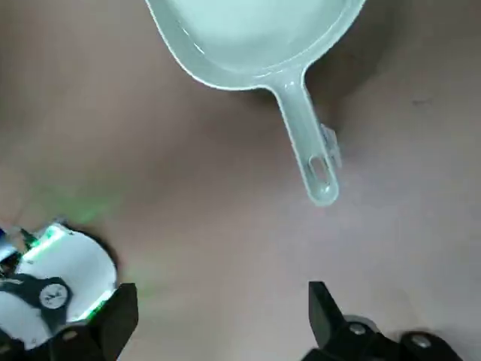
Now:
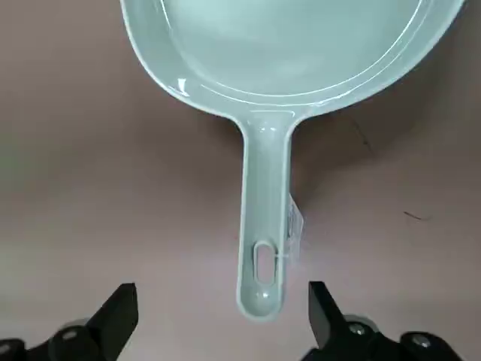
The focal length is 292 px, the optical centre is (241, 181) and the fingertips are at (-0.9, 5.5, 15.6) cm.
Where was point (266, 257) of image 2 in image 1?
[318, 165]
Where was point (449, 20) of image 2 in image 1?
out of view
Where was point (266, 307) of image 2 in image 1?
[329, 194]
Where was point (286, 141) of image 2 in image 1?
[302, 87]
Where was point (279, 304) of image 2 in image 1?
[337, 189]
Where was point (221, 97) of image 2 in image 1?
[251, 77]
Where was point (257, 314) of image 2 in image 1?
[325, 200]
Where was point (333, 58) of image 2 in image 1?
[314, 18]
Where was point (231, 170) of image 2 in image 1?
[273, 126]
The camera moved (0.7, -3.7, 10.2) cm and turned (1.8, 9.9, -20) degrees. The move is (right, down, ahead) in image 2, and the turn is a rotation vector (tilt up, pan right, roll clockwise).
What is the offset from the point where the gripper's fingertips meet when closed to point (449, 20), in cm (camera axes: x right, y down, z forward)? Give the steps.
Match in image 1: out of view, so can't triangulate
Estimated depth: about 17.3 cm
Right of the camera = (x - centre x) * depth / focal length = (449 - 241) * 17.3 / 292 = 12.3 cm
Down from the camera = (y - centre y) * depth / focal length = (20 - 181) * 17.3 / 292 = -9.5 cm
From the fingertips = (right, down, depth) - fingertips = (12.3, -9.5, 17.3) - (-0.9, 5.5, 15.6) = (13.2, -15.0, 1.7) cm
Would closing now pinch that exact spot? no
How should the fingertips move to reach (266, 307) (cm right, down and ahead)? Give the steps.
Match in image 1: (329, 194)
Lens distortion: small
Corrected for the turn = (329, 194) rotated by (-1.8, -9.9, 20) degrees = (266, 222)
Shift in y = 222 - 307 = -85 px
Pixels from centre = 222 - 181 = 41 px
Depth = (focal length * move down - pixels from centre * move ahead) / shift = (292 * (-3.7) - 41 * 10.2) / (-85) = (-1080.4 - 418.2) / (-85) = -1498.6 / (-85) = 17.6 cm
Right of the camera = (x - centre x) * depth / focal length = (266 - 241) * 17.6 / 292 = 1.5 cm
Down from the camera = (y - centre y) * depth / focal length = (307 - 181) * 17.6 / 292 = 7.6 cm
From the fingertips = (right, down, depth) - fingertips = (1.5, 7.6, 17.6) - (-0.9, 5.5, 15.6) = (2.4, 2.1, 2.0) cm
Would closing now pinch that exact spot? no
